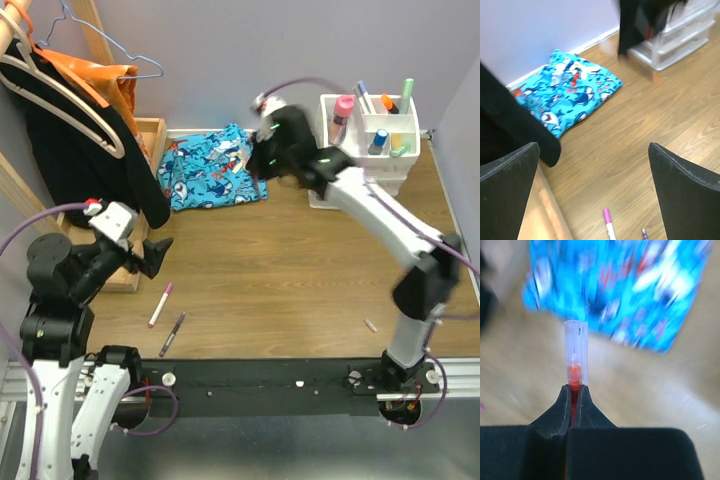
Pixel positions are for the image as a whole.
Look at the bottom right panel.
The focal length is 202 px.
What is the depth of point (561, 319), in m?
0.391
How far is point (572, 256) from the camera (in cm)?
36.9
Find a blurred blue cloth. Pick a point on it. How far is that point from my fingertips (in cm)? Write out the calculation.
Where the fingertips would meet: pixel (576, 390), depth ≈ 14.9 cm
Blurred blue cloth: pixel (624, 286), depth ≈ 33.7 cm
Forward = object depth - fingertip depth = 33.7 - 14.9 = 18.8 cm
Right of the fingertips ≈ 7.3 cm
Down from the fingertips ≈ -15.0 cm
Distance = sqrt(forward^2 + right^2 + down^2) = sqrt(18.8^2 + 7.3^2 + (-15.0)^2) = 25.1 cm
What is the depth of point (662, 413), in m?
0.351
